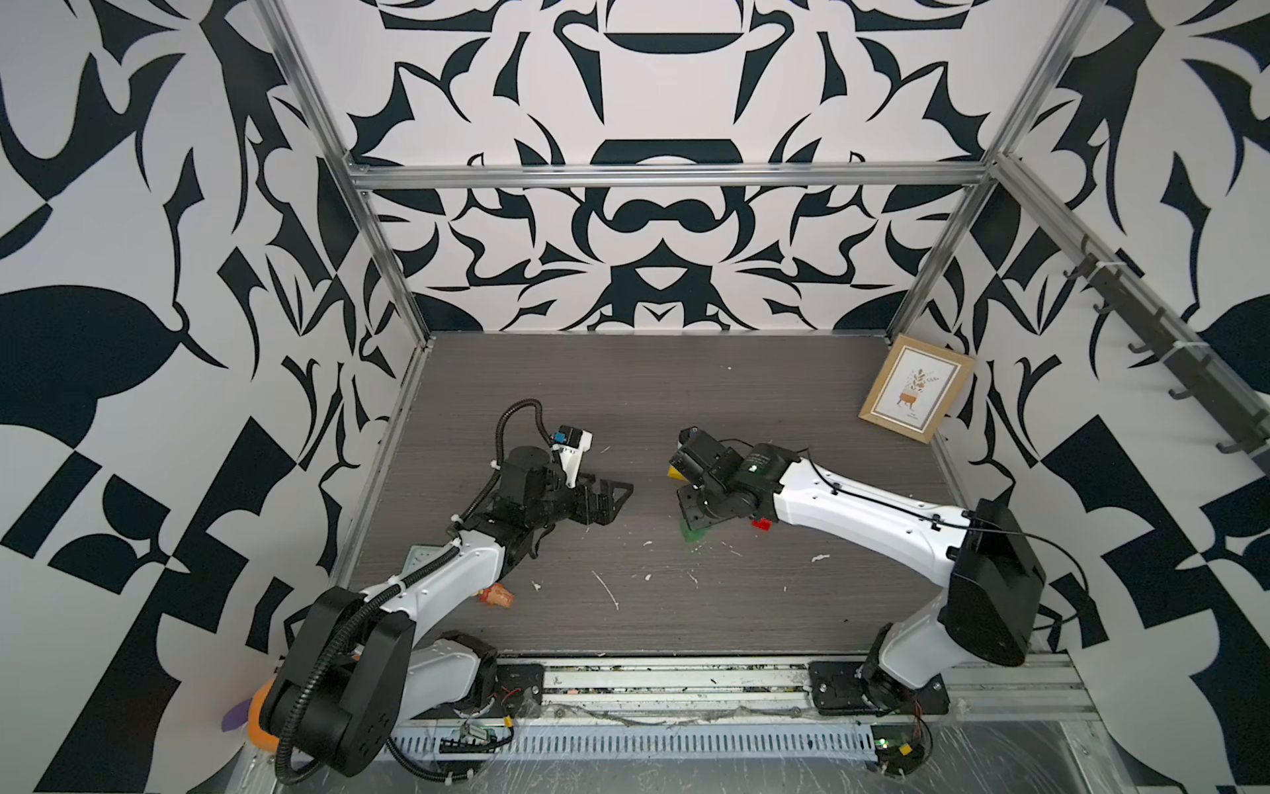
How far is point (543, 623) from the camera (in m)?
0.82
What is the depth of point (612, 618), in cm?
82.8
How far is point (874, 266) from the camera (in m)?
1.13
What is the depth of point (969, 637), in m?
0.49
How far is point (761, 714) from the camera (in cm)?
73.8
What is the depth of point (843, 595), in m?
0.85
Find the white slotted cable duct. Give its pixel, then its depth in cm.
(842, 739), 72.2 cm
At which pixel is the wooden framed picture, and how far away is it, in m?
(917, 389), 1.014 m
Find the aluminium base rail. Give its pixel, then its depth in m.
(1040, 686), 0.775 m
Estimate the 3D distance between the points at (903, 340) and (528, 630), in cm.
87.8
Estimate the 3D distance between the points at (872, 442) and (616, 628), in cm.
64.5
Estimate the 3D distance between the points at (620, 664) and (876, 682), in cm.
36.7
